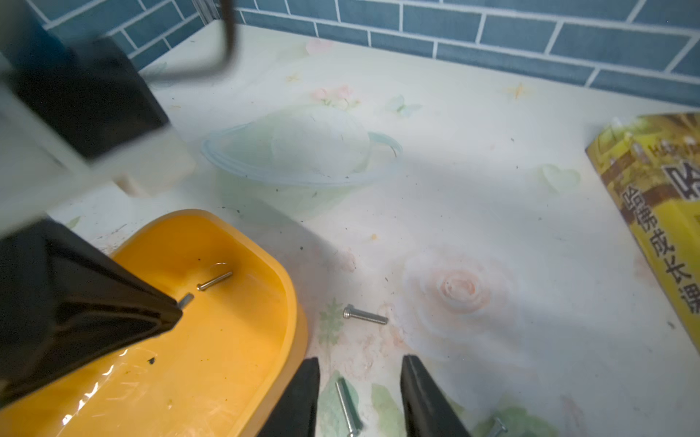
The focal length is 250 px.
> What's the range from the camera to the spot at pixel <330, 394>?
18.5 cm
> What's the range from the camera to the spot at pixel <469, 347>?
19.0 cm
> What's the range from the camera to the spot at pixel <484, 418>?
16.7 cm
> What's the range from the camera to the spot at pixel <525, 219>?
23.6 cm
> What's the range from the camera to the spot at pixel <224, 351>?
20.7 cm
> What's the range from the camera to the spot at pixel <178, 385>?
19.8 cm
